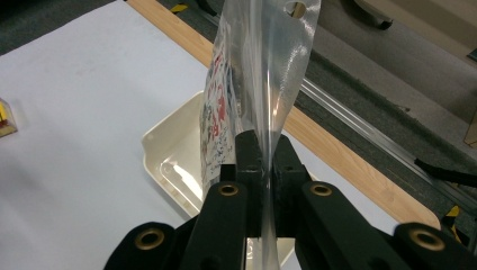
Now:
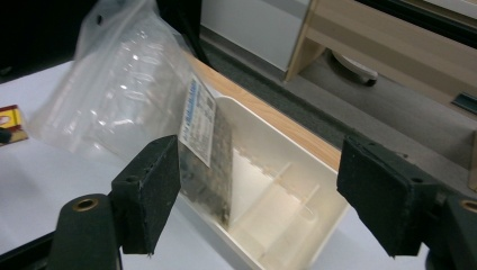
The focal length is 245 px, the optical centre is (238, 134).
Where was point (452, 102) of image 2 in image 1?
[469, 56]
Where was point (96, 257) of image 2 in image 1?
on the gripper
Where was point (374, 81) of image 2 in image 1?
[388, 24]
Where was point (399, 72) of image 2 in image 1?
[417, 19]
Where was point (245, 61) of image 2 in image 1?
out of view
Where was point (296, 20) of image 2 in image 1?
out of view
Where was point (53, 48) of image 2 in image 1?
out of view
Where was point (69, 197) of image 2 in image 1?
[66, 191]
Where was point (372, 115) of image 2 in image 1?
[381, 64]
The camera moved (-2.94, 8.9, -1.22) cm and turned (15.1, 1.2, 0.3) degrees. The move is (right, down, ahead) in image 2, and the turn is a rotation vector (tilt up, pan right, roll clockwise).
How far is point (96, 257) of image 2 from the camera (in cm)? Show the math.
Match in image 1: it moves with the camera, so can't triangulate
Depth ≈ 4.6 cm
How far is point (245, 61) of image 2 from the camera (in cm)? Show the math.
Match in image 1: out of view, so can't triangulate
Depth ≈ 167.4 cm
